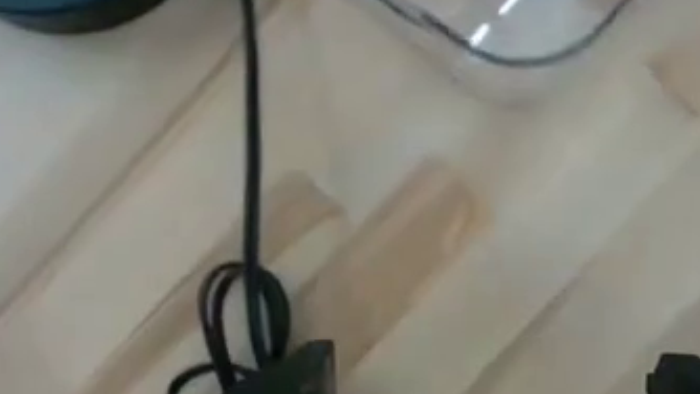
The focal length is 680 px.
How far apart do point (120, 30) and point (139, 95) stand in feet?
0.108

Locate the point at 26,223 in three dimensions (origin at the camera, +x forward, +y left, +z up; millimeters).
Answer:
(351, 156, -14)

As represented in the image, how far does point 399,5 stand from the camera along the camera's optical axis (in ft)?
1.075

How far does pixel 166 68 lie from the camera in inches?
13.58

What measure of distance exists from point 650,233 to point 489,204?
7.6 cm

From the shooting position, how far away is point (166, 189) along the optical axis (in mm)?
340

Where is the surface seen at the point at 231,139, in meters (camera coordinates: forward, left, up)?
(0.337, 0.055, 0.027)

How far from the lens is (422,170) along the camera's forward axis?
0.319 metres

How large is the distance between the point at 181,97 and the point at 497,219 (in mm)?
162

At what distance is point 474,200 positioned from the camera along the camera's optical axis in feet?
1.030

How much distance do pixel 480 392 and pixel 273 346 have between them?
9.9cm

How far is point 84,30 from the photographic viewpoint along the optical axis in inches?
13.83

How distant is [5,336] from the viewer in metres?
0.349

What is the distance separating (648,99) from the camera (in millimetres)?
303

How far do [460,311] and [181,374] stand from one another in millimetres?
133

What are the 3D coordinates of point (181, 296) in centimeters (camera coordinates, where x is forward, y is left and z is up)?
(33.5, 8.0, -4.8)

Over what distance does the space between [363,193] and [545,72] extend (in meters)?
0.102

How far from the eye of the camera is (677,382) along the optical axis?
8.7cm
